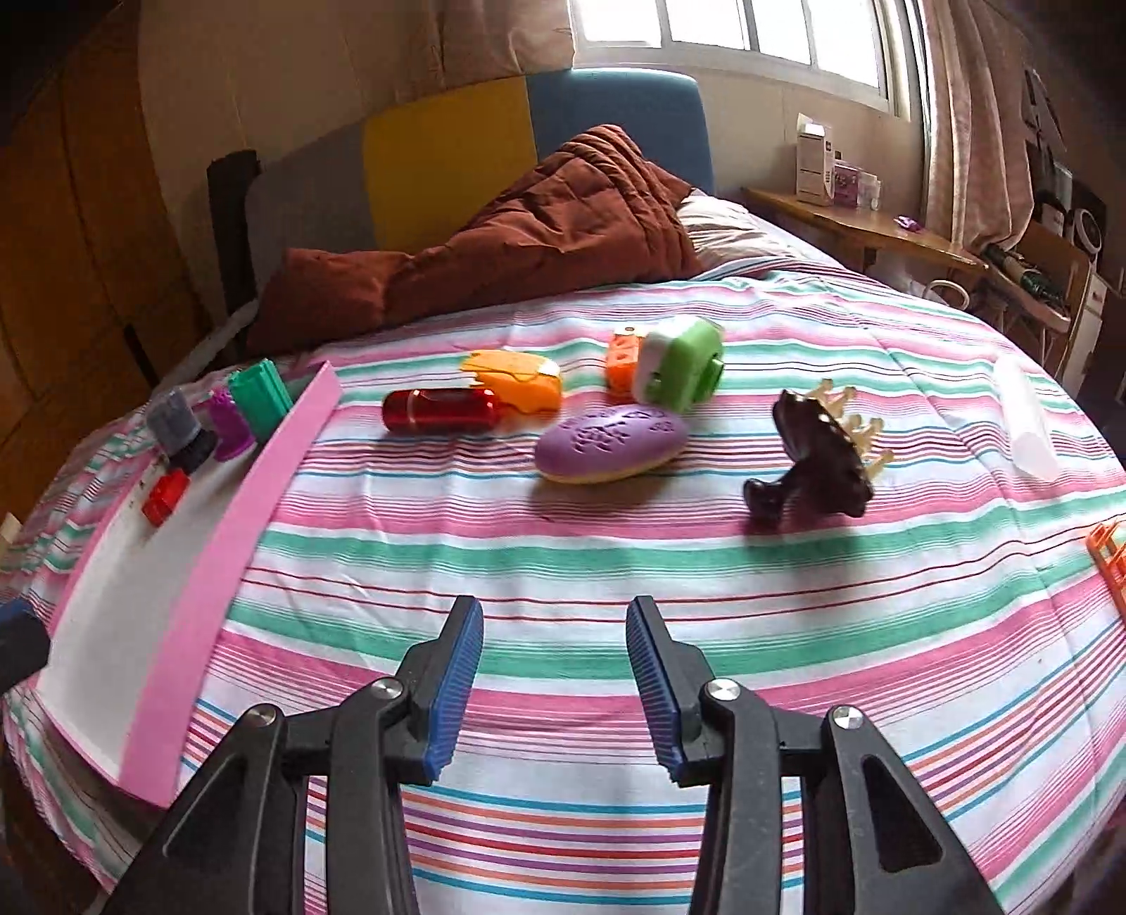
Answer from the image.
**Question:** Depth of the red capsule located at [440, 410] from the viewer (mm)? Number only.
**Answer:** 238

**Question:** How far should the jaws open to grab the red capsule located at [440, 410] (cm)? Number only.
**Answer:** 2.6

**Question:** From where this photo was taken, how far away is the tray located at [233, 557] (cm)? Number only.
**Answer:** 17.3

